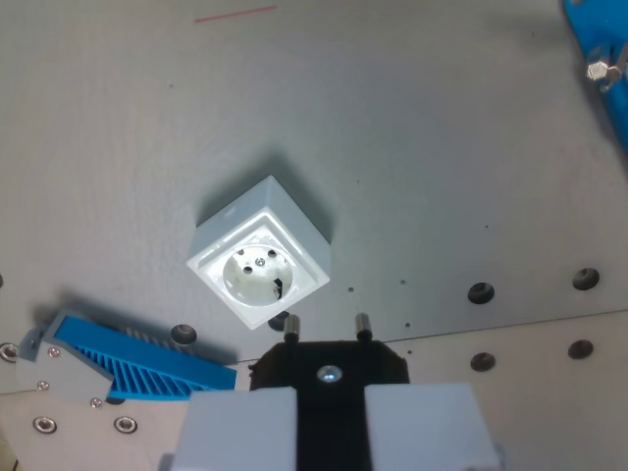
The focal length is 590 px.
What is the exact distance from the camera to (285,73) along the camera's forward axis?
336 mm

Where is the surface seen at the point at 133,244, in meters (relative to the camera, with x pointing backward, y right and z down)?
(-0.389, -0.123, 0.002)

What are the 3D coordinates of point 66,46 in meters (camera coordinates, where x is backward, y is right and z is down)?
(-0.327, -0.140, -0.108)

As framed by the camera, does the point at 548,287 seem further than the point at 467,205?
Yes

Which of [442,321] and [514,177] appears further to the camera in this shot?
[442,321]

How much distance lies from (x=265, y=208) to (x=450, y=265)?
14.3cm

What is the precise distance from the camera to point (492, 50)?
333mm

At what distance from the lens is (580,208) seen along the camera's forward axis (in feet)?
1.26

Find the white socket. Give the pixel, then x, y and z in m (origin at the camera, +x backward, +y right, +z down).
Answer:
(261, 255), at (-0.355, -0.036, 0.008)

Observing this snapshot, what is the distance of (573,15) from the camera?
31.9 cm

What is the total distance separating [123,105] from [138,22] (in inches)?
1.91

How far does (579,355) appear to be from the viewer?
0.44m

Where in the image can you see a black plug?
(330, 370)

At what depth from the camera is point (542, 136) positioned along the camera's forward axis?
14.13 inches

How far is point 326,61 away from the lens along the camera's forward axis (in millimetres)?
333

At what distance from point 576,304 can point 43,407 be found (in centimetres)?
40.5

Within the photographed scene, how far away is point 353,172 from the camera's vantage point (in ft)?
1.20

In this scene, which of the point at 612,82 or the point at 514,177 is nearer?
the point at 612,82

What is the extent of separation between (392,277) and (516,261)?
3.31 inches
